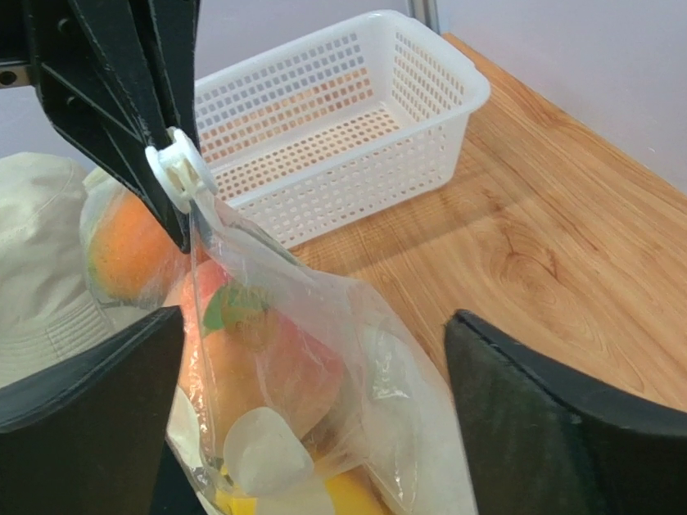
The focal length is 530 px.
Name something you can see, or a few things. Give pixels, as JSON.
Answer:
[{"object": "fake food", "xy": [250, 349]}]

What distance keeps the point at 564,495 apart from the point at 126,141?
0.165 metres

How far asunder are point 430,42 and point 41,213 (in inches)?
15.94

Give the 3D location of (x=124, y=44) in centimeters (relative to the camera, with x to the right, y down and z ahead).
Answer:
(-6.5, -6.3, 15.1)

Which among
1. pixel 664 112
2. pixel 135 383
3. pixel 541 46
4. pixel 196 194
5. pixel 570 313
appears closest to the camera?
pixel 135 383

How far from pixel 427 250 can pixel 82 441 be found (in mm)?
425

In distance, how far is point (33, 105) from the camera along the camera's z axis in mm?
695

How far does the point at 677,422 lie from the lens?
7.3 centimetres

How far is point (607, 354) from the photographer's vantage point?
1.252ft

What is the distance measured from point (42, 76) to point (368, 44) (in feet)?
1.686

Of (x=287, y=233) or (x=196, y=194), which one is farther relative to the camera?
(x=287, y=233)

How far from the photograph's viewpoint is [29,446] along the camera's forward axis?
70 mm

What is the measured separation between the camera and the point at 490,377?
4.43 inches

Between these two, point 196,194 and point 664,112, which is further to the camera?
point 664,112

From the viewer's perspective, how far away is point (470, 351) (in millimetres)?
126

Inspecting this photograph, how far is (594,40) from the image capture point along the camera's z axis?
1.623 ft

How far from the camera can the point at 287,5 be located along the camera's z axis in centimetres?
73.1

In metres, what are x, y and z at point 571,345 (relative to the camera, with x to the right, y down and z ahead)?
(0.166, 0.064, 0.394)
